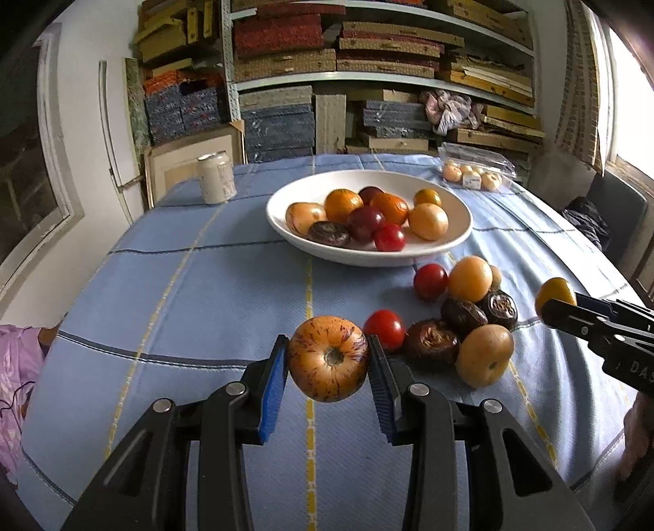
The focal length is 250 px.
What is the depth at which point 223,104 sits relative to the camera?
107.4 cm

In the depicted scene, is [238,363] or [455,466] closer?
[455,466]

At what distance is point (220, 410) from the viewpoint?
64 mm

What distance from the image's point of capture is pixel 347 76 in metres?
0.979

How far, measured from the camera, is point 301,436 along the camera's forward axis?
131mm

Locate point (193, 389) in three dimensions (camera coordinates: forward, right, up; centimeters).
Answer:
(15.2, -9.9, -8.1)

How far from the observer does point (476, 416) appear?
0.064 m

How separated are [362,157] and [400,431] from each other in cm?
62.6

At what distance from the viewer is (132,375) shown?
0.153 metres

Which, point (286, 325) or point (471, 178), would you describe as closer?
point (286, 325)

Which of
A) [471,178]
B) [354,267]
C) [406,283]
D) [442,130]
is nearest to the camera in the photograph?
[406,283]

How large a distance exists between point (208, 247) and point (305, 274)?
0.476 feet

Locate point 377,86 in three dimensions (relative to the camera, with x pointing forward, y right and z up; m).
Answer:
(1.091, 0.275, 1.077)

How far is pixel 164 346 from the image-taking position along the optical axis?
0.180 meters

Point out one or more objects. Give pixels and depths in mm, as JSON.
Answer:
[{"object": "streaked fruit", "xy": [328, 358], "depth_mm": 106}]

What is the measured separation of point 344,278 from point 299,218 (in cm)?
8.1

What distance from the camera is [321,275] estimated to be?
0.804ft

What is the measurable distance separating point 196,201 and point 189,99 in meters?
1.214
